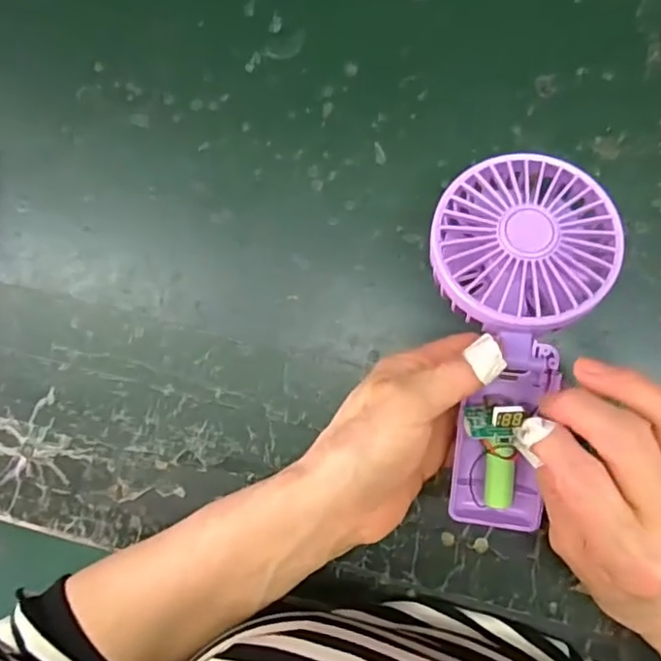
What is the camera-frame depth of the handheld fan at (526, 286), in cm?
26.8
